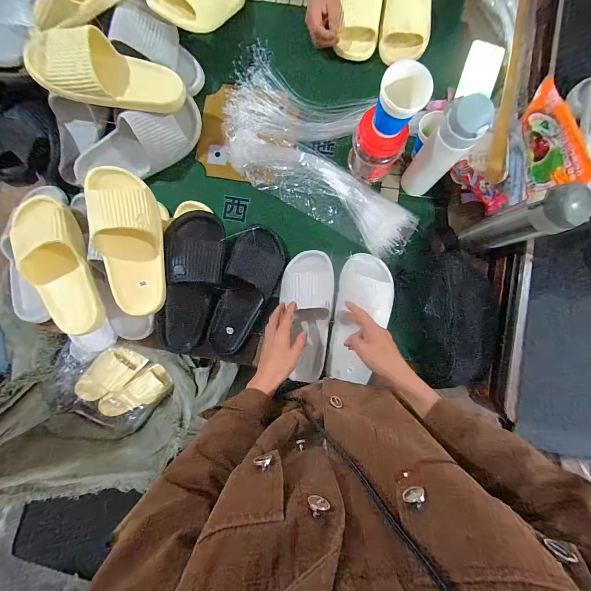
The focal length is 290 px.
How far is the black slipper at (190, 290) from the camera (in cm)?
56.9
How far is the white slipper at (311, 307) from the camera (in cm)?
58.7
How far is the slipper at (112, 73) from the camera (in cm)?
53.5
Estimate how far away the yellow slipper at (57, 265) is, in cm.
49.6
